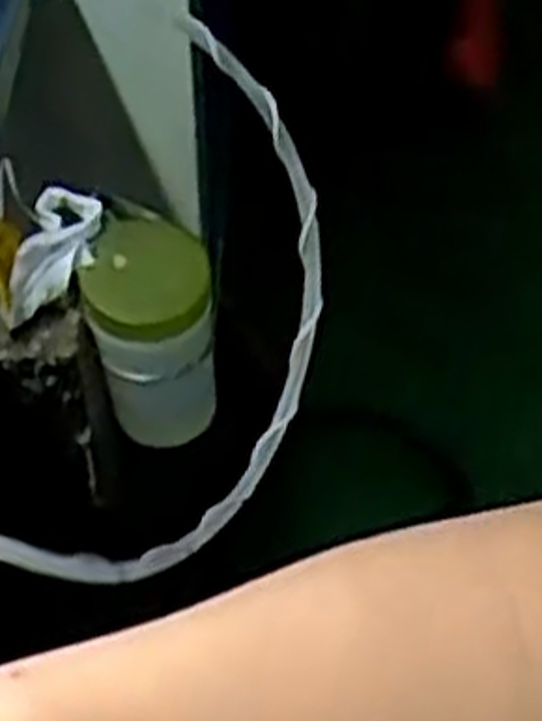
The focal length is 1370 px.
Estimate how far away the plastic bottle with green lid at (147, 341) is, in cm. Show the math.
Endpoints: (131, 204), (153, 448)
Real size ≈ 15.5 cm
Size in pixels = sqrt((153 - 131)^2 + (448 - 204)^2) = 245 px
Distance from the camera = focal length * real size / size in pixels = 1370 * 15.5 / 245 = 86.7 cm
